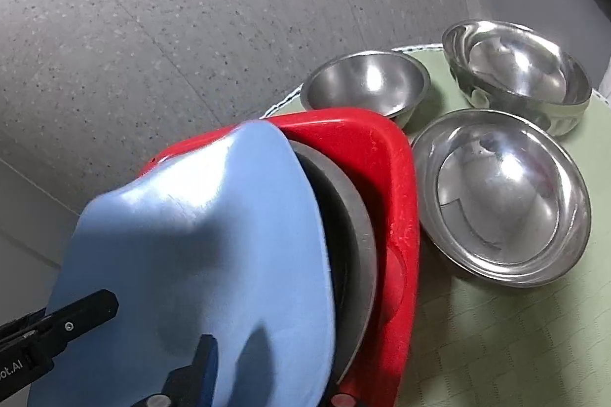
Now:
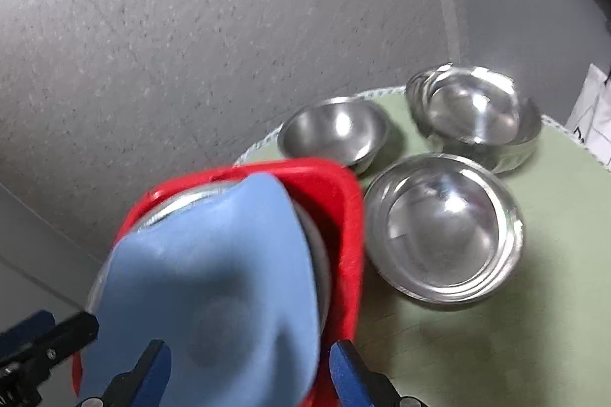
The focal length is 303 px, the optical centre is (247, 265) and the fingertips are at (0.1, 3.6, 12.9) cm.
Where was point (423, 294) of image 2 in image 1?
[482, 273]
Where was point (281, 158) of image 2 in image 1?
[306, 111]
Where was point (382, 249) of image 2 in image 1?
[433, 217]
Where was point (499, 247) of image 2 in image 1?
[564, 221]
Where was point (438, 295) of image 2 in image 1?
[498, 274]
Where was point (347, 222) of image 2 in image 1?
[394, 182]
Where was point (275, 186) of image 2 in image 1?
[276, 135]
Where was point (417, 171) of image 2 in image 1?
[467, 128]
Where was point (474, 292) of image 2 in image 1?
[539, 272]
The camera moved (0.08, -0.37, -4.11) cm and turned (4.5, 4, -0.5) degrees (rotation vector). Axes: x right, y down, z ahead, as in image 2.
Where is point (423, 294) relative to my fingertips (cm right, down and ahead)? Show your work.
In image 1: (482, 273)
Lens distortion: too large to triangulate
Depth ~ 18.2 cm
Right of the camera ~ 12.1 cm
Down from the camera ~ 2.0 cm
From the fingertips = (right, down, depth) - fingertips = (12.1, 2.0, 18.2) - (0.1, 3.6, 12.9) = (12.0, -1.6, 5.3) cm
Between the fingers? no
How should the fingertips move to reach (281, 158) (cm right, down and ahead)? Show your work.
In image 1: (306, 111)
Lens distortion: too large to triangulate
Depth ~ 32.3 cm
Right of the camera ~ 3.8 cm
Down from the camera ~ -12.0 cm
From the fingertips = (right, down, depth) - fingertips = (3.8, -12.0, 32.3) - (0.1, 3.6, 12.9) = (3.7, -15.6, 19.4) cm
Between the fingers? no
